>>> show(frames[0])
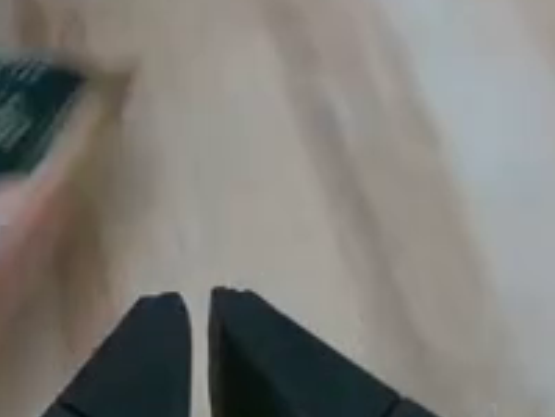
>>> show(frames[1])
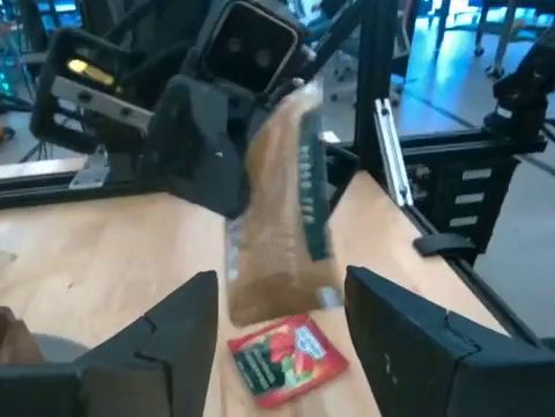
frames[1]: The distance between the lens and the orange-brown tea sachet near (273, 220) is 12.0 cm.
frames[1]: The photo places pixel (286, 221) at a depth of 11.8 cm.
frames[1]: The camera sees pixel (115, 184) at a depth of 53.9 cm.
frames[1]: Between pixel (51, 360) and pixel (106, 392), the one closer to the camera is pixel (106, 392).
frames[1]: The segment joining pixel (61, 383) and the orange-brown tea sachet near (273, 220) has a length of 9.0 cm.
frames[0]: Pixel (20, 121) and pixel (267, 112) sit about 4.5 cm from each other.
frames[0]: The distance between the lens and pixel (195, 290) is 14.9 cm.
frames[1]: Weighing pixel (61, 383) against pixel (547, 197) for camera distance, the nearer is pixel (61, 383).
